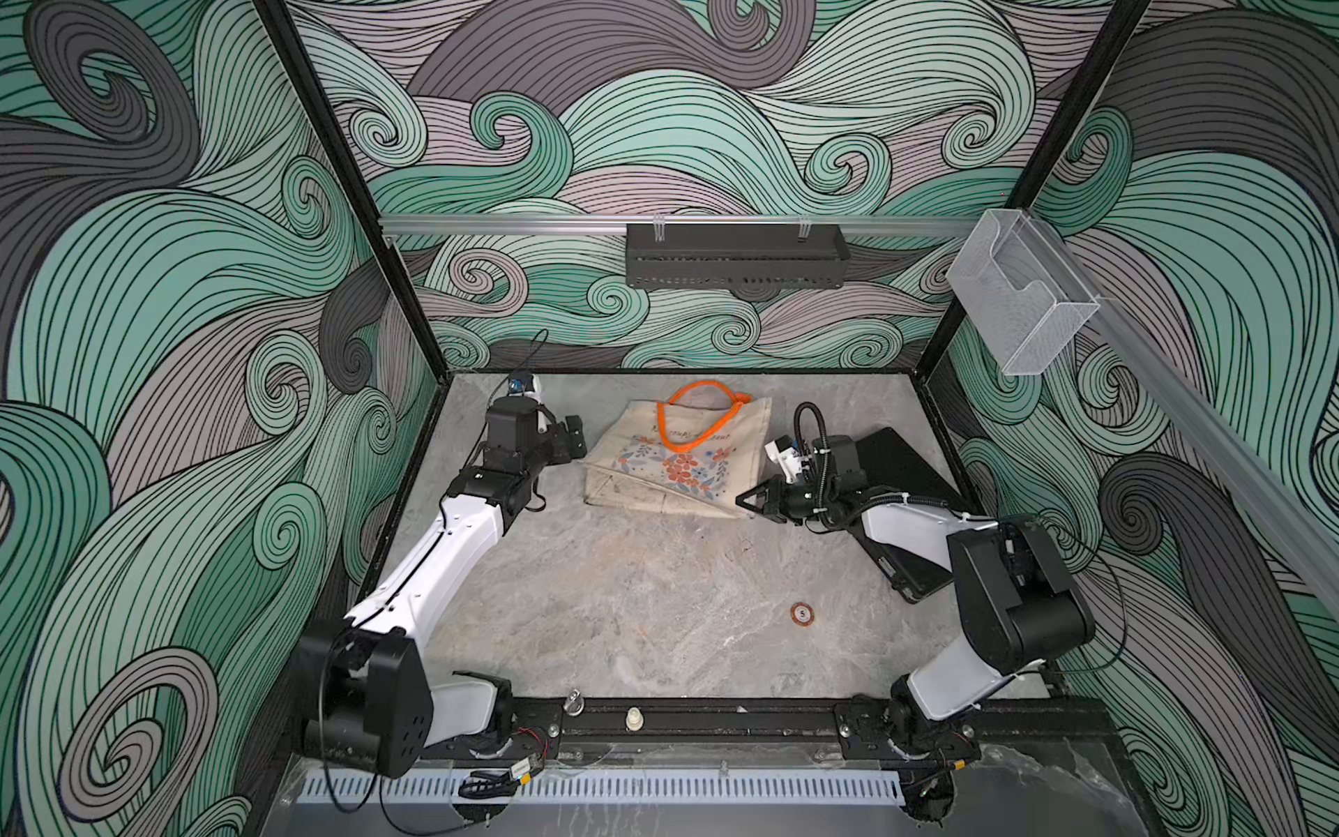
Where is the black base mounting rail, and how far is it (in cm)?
(554, 722), 75.5 cm
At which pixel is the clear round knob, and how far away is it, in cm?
(575, 705), 75.2 cm
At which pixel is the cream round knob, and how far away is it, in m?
(635, 720), 0.726 m
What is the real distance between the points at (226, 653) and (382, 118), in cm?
83.1
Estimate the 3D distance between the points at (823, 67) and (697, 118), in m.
0.205
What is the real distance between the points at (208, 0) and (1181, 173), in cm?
127.5
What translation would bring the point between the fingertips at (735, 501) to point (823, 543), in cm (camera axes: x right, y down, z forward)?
17.3, 8.5, 4.5
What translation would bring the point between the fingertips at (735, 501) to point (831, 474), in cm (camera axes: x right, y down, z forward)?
12.0, -6.7, -15.3
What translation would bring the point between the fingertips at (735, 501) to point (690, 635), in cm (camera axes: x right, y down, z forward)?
-8.5, 21.2, -6.2
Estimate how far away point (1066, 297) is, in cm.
80.5
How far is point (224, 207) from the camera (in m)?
0.654
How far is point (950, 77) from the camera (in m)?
0.795
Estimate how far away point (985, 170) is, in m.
0.903
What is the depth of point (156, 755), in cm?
56.8
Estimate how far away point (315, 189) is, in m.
0.834
